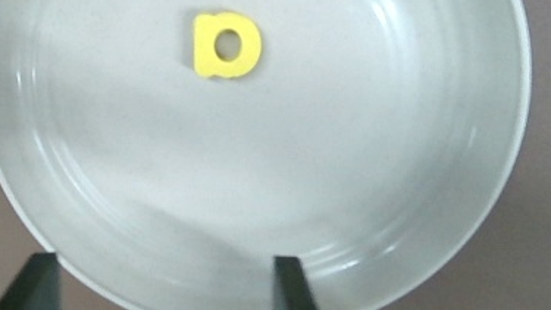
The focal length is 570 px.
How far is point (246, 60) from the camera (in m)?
0.216
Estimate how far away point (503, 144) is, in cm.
20.5
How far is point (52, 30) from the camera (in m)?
0.217
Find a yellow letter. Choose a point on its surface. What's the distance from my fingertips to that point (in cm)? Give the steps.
Where the fingertips would meet: pixel (169, 284), depth ≈ 16.4 cm
Yellow letter: pixel (207, 24), depth ≈ 21.4 cm
Forward = object depth − fingertip depth = 21.4 − 16.4 = 5.0 cm
Right of the fingertips ≈ 1.1 cm
Down from the fingertips ≈ -8.0 cm
Distance = √(forward² + right² + down²) = √(5.0² + 1.1² + (-8.0)²) = 9.5 cm
